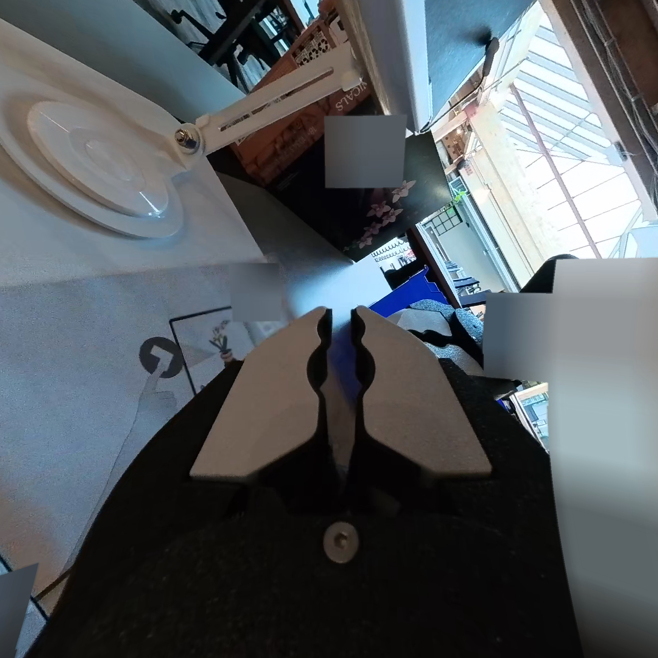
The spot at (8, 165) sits 5.0 inches from the camera.
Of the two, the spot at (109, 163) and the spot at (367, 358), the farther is the spot at (109, 163).
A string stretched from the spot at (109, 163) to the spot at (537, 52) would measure 231.4 inches.
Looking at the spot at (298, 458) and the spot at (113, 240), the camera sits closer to the spot at (298, 458).
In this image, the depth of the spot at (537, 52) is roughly 152.8 inches.
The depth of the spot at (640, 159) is 110.1 inches.
